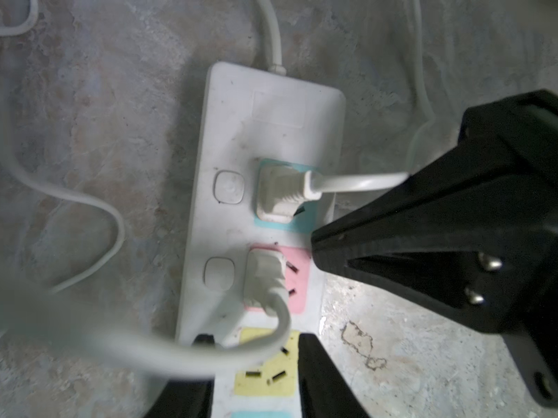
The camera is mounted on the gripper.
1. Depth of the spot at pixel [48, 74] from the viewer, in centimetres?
11.9cm
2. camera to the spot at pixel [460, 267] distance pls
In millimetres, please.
107mm
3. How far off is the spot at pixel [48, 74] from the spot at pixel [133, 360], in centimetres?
16.1cm
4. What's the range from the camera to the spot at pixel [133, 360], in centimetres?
12.9cm
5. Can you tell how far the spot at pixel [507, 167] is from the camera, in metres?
0.086m
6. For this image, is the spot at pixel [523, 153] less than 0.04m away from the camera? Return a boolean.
False
